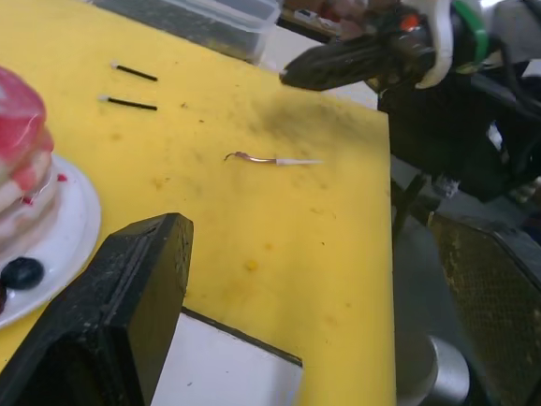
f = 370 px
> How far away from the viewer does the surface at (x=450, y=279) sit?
I'd estimate 90 millimeters.
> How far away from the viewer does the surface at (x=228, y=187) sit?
I'd estimate 234 millimeters.
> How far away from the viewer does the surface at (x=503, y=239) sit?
I'd estimate 74 millimeters.
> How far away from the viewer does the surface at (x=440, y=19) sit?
I'd estimate 259 millimeters.
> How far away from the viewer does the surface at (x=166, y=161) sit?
I'd estimate 234 millimeters.
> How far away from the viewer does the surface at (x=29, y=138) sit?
I'd estimate 138 millimeters.
